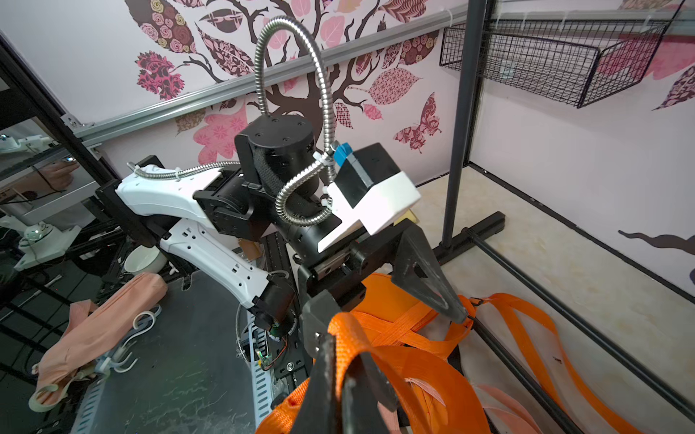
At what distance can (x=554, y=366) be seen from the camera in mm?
438

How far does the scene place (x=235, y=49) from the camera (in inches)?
20.77

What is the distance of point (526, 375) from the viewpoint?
1.386 feet

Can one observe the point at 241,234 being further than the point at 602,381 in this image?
No

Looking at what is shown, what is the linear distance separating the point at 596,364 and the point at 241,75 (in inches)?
34.45

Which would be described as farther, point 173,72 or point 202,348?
point 202,348

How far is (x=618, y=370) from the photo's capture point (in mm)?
417

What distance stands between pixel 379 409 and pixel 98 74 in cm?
69.6

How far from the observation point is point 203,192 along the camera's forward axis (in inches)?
11.38

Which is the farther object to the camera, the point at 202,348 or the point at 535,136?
the point at 535,136

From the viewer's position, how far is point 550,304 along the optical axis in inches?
19.91

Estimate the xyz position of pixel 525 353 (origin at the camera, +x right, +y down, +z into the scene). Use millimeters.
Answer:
(348, 252, 452)

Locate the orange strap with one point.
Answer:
(413,364)

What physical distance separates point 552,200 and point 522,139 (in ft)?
0.60

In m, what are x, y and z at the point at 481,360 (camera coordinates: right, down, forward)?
(0.272, 0.270, 0.462)

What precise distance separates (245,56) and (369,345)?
0.62 m

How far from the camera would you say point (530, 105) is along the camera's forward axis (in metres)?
0.66

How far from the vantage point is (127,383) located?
0.55 meters
